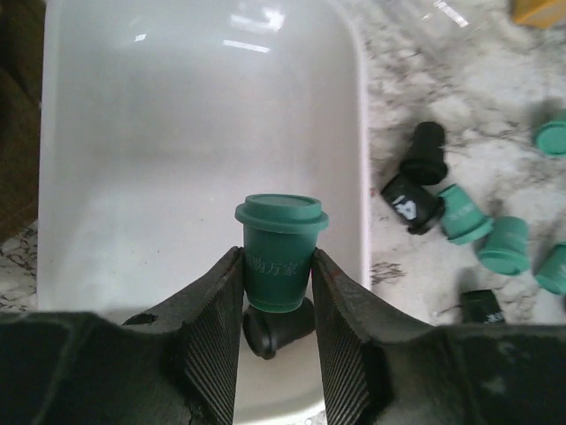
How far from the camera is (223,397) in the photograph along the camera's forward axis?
0.096m

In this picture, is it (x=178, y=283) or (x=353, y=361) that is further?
(x=178, y=283)

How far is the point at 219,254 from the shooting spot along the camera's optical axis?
233 mm

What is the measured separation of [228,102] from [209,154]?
0.128ft

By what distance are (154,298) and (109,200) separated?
0.068m

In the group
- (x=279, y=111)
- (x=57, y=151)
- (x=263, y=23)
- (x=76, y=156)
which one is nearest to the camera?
(x=57, y=151)

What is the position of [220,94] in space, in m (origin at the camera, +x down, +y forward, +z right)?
(-0.082, 0.237, -0.043)

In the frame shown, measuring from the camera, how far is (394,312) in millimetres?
82

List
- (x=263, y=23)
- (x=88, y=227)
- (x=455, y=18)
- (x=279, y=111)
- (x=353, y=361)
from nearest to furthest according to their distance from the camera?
(x=353, y=361), (x=88, y=227), (x=263, y=23), (x=279, y=111), (x=455, y=18)

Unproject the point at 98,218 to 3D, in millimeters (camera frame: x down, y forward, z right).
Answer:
(3, 210, -112)

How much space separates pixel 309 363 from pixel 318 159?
132mm

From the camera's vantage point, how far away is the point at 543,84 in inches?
12.98

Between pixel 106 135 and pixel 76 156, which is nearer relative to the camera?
pixel 76 156

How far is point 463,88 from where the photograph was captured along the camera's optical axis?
30.3cm

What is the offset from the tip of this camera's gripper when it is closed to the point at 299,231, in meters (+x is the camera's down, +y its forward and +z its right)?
(-0.012, -0.027, 0.012)

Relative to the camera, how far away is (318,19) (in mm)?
206

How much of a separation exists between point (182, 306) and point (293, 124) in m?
0.190

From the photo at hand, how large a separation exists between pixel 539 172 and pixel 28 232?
415mm

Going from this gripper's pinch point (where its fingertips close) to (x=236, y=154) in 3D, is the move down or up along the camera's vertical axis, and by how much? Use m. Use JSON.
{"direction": "up", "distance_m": 0.059}

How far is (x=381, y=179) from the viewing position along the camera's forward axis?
0.275m

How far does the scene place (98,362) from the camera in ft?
0.127

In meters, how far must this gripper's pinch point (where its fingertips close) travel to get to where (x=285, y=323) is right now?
0.080

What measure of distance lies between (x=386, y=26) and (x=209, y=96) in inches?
6.40

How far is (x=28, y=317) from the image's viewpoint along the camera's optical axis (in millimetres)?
35

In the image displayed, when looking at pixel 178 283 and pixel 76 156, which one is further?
pixel 178 283

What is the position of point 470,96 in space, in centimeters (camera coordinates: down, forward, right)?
(-10.3, 30.4, 16.7)

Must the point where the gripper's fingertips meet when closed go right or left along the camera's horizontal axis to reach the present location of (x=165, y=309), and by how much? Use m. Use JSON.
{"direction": "left", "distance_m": 0.022}
